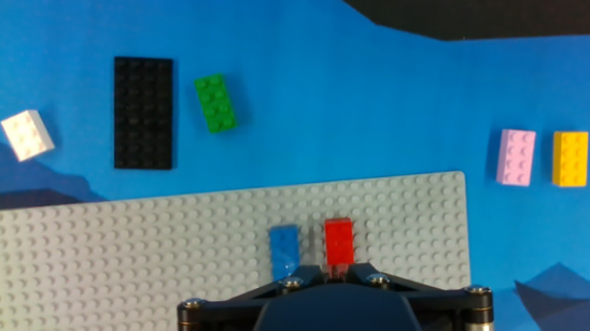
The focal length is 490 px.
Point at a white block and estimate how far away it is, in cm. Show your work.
Pixel: (28, 137)
Endpoints: (17, 115), (37, 154)
Span in pixels = sqrt((37 - 17)^2 + (154 - 115)^2) = 44 px
Actual span ≈ 2.4 cm
Depth = focal length * actual span / span in pixels = 490 * 2.4 / 44 = 26.7 cm
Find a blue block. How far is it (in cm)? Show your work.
Pixel: (284, 243)
Endpoints: (272, 253), (298, 251)
Span in pixels = sqrt((298 - 272)^2 + (253 - 251)^2) = 26 px
Actual span ≈ 1.6 cm
Depth = focal length * actual span / span in pixels = 490 * 1.6 / 26 = 30.2 cm
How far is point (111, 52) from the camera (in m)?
0.282
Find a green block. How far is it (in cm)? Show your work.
Pixel: (212, 94)
Endpoints: (207, 77), (223, 129)
Span in pixels = sqrt((223 - 207)^2 + (129 - 77)^2) = 54 px
Actual span ≈ 3.1 cm
Depth = focal length * actual span / span in pixels = 490 * 3.1 / 54 = 28.1 cm
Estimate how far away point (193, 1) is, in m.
0.282
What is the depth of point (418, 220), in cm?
29.5
